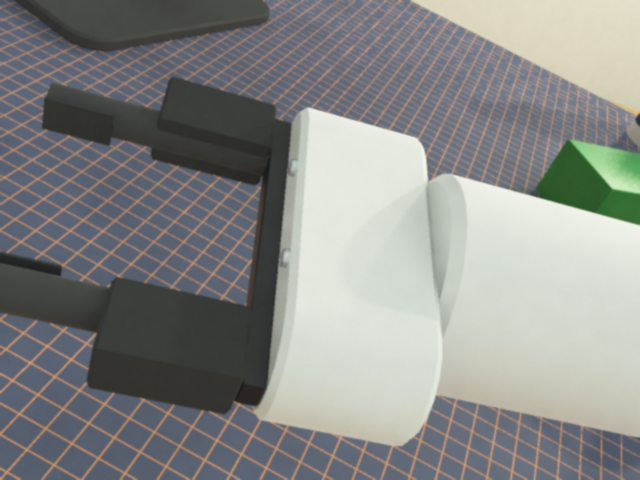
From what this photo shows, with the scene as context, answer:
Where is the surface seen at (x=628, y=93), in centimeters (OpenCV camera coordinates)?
(158.2, -75.2, 406.2)

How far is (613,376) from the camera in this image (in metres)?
0.207

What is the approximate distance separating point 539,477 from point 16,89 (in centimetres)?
35.9

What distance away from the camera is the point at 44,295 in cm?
17.8

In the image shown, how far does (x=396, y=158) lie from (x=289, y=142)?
35mm

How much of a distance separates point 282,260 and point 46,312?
56 millimetres

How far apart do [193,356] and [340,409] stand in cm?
3.6

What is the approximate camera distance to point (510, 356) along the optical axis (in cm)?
20.2

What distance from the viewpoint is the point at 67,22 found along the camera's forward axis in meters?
0.532

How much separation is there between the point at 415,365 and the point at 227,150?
0.089 m

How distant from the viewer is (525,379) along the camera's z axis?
20.6cm

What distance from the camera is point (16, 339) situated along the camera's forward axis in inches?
12.87

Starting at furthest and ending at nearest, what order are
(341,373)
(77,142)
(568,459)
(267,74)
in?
1. (267,74)
2. (77,142)
3. (568,459)
4. (341,373)

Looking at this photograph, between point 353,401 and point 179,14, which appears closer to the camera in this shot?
point 353,401

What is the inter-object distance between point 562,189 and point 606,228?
399mm

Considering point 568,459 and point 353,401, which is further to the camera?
point 568,459

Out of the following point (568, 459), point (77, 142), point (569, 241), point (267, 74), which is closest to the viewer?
point (569, 241)

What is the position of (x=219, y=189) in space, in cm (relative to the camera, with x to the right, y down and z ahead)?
(-5.9, -3.0, 46.5)

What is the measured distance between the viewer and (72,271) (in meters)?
0.369

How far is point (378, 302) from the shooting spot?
0.621 feet

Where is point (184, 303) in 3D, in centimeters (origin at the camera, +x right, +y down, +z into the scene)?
(-3.2, 1.5, 18.4)

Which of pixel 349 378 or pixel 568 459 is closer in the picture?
pixel 349 378

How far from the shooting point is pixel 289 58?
2.121 feet
